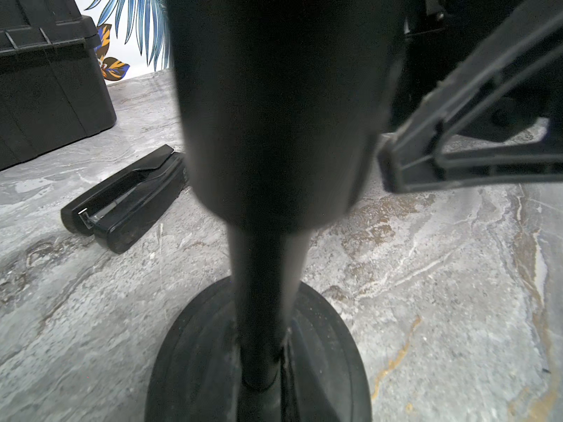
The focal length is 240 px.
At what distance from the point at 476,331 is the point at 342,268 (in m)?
0.084

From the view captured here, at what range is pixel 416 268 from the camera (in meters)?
0.186

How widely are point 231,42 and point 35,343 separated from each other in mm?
196

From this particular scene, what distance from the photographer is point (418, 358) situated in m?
0.146

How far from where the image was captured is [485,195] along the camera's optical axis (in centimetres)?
24.8

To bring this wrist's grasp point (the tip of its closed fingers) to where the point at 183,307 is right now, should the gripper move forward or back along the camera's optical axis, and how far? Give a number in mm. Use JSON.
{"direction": "forward", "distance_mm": 56}

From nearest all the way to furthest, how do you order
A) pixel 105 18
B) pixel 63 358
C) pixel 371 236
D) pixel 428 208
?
pixel 63 358 < pixel 371 236 < pixel 428 208 < pixel 105 18

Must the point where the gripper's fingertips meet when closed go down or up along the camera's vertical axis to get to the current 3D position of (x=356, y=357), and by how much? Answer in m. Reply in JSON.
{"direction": "down", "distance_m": 0.028}

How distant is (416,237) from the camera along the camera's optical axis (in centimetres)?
20.6

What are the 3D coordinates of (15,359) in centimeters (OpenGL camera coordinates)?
(-15.0, -7.9, -12.6)

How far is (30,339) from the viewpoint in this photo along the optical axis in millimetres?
132

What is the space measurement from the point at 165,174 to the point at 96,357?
0.422 feet

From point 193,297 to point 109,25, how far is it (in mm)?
514

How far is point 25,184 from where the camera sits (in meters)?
0.215

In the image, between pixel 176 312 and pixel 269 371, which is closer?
pixel 269 371

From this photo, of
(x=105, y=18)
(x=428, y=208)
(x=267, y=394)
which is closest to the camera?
(x=267, y=394)

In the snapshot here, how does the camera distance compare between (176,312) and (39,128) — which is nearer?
(176,312)

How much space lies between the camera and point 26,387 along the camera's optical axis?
119 mm

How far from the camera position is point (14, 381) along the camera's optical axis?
0.391 feet

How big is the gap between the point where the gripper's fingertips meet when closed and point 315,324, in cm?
5.2

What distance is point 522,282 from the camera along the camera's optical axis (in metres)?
0.185

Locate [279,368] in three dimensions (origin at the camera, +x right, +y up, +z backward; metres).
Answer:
(-0.001, -0.042, -0.070)

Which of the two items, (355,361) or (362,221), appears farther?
(362,221)

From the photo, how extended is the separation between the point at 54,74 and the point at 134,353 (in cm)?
27.3

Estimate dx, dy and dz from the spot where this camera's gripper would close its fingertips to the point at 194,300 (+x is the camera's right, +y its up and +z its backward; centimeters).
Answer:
(-4.9, -0.7, -5.2)

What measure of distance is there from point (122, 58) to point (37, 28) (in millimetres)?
289

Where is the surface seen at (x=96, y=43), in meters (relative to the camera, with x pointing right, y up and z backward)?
(-0.205, 0.174, -0.238)
